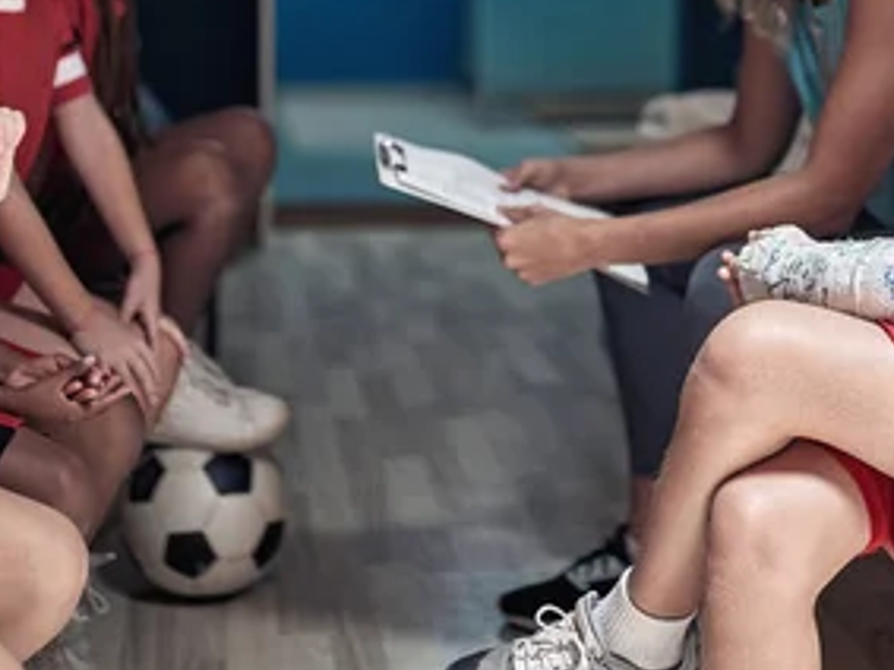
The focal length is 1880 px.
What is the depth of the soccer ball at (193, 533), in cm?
214.1
